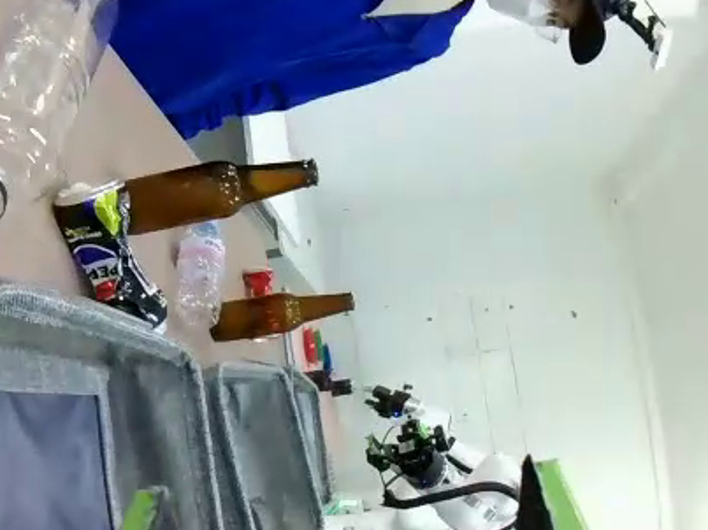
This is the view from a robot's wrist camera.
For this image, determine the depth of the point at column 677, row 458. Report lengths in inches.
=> 120.1
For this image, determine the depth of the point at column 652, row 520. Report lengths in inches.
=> 125.4
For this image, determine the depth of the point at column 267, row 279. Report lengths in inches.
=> 43.4
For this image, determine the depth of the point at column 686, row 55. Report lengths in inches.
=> 94.1
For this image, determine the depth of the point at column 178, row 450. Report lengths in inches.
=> 18.4
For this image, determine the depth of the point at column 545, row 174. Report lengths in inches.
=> 136.3
